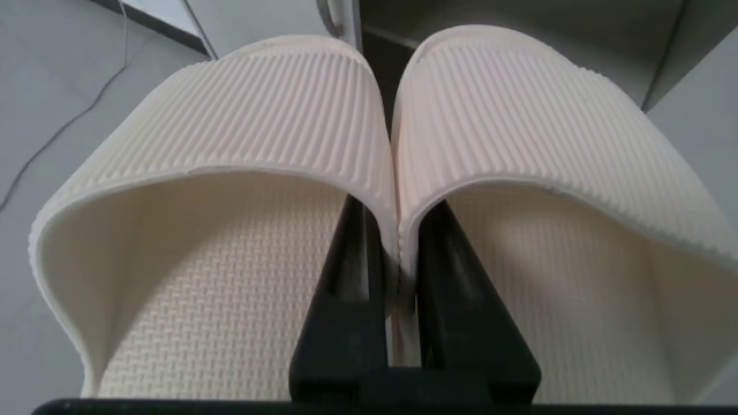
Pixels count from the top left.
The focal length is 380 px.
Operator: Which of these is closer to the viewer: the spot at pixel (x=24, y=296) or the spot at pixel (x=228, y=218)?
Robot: spot at pixel (x=228, y=218)
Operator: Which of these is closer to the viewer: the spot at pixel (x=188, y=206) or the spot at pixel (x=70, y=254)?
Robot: spot at pixel (x=70, y=254)
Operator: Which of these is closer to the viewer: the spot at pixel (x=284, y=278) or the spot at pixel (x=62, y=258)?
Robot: spot at pixel (x=62, y=258)
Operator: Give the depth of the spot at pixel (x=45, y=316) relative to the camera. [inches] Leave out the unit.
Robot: 37.6
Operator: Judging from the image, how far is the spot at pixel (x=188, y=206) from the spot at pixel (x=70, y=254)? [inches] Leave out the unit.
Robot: 2.3
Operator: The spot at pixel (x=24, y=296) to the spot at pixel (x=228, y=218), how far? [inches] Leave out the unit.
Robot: 45.1
